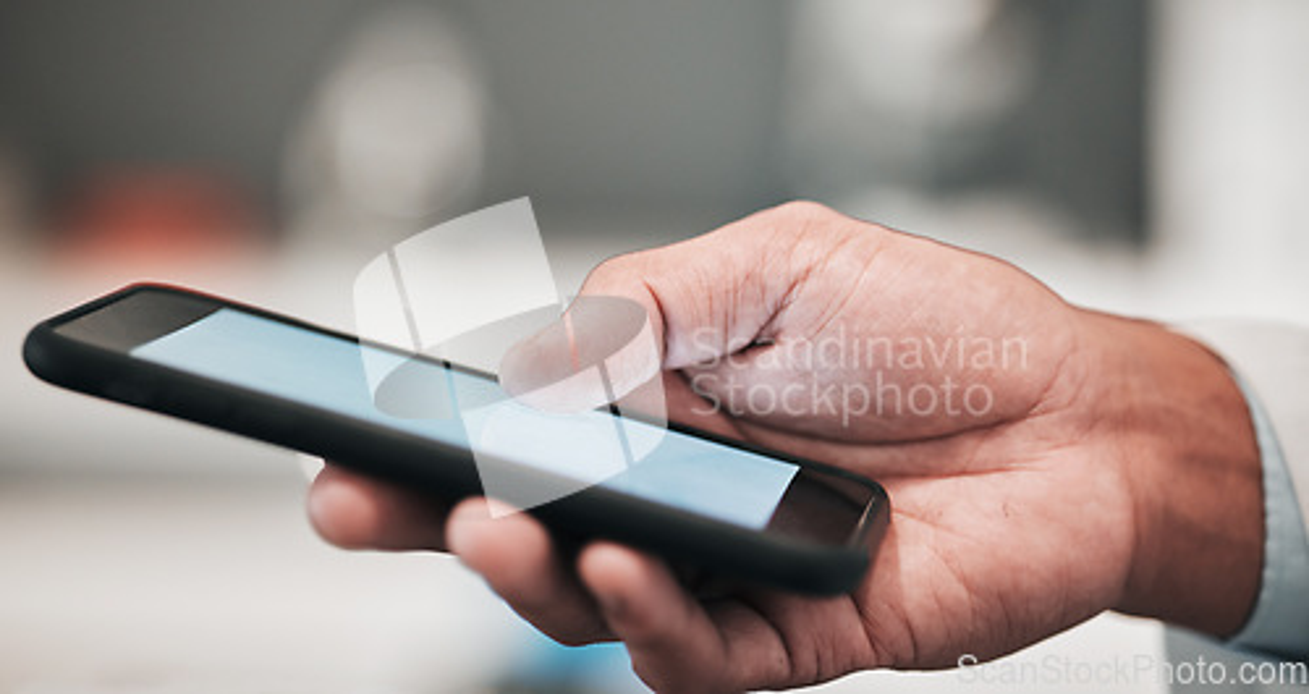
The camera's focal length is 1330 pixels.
Q: Between the black phone case and the phone screen, which object is physically bigger?
A: the phone screen
B: the black phone case
A: B
Q: How long does the smartphone measure from end to end?
A: 0.559m
B: 0.136m
C: 0.067m
D: 0.276m
A: B
